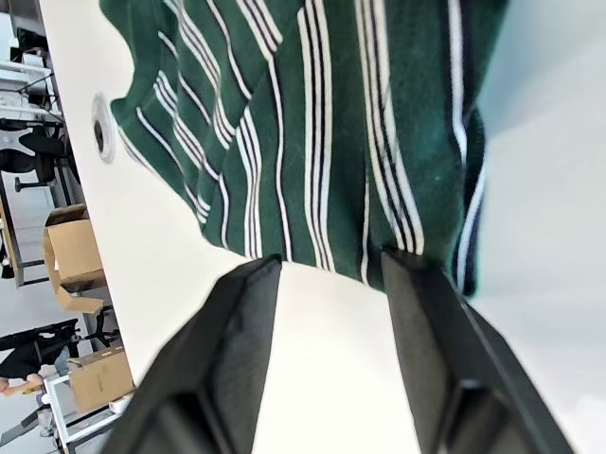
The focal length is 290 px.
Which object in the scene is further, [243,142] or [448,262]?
[243,142]

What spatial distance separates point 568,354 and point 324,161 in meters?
0.099

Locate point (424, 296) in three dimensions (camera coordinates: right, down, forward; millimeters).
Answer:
(26, 13, 67)

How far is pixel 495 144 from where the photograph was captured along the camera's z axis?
0.255 ft

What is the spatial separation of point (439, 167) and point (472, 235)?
0.023 meters

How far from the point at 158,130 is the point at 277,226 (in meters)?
0.147

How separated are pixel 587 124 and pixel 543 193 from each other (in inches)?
0.75

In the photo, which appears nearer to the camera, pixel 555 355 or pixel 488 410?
pixel 488 410

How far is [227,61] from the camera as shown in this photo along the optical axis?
0.135m

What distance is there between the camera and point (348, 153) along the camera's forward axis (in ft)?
0.338

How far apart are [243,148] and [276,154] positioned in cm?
2.6

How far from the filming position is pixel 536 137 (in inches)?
3.01

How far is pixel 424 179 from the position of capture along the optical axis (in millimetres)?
82

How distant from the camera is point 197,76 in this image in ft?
0.538

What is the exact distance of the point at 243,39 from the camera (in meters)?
0.124

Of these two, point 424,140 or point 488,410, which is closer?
point 488,410

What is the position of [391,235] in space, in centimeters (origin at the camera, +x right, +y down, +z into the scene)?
(2.6, -0.3, 9.5)

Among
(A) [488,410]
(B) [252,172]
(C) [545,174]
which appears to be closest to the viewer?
(A) [488,410]

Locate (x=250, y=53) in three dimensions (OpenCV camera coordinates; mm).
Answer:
(-27, -82, 123)

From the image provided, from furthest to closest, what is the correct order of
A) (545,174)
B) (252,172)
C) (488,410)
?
(252,172), (545,174), (488,410)

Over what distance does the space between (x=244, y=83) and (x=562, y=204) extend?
128mm

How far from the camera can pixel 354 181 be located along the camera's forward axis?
105 mm

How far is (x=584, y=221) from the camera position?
0.245 ft
